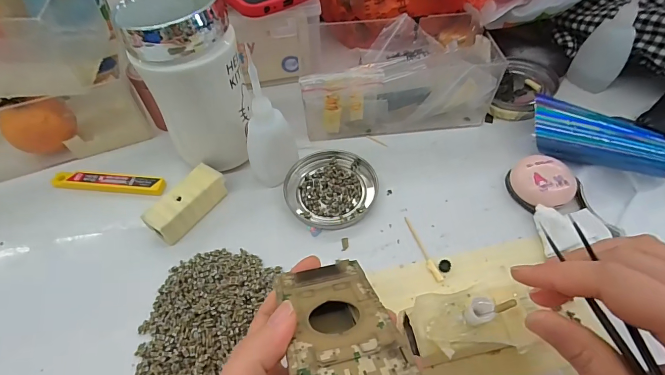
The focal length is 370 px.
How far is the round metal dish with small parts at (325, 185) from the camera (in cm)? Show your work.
Endpoints: (283, 189), (378, 189)
Real size ~ 8.4 cm
Size in pixels = 378 - 283 = 95 px
Depth = focal length * real size / size in pixels = 370 * 8.4 / 95 = 32.7 cm
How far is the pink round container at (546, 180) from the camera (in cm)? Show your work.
Endpoints: (505, 185), (581, 185)
Real size ~ 6.3 cm
Size in pixels = 581 - 505 = 76 px
Depth = focal length * real size / size in pixels = 370 * 6.3 / 76 = 30.7 cm
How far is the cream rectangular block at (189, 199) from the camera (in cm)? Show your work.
Endpoints: (156, 233), (220, 172)
Real size ~ 7.2 cm
Size in pixels = sqrt((220 - 156)**2 + (233 - 172)**2) = 88 px
Depth = focal length * real size / size in pixels = 370 * 7.2 / 88 = 30.3 cm
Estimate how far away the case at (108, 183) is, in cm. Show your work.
Endpoints: (52, 178), (165, 187)
Real size ~ 10.2 cm
Size in pixels = sqrt((165 - 52)**2 + (187 - 178)**2) = 113 px
Depth = focal length * real size / size in pixels = 370 * 10.2 / 113 = 33.4 cm
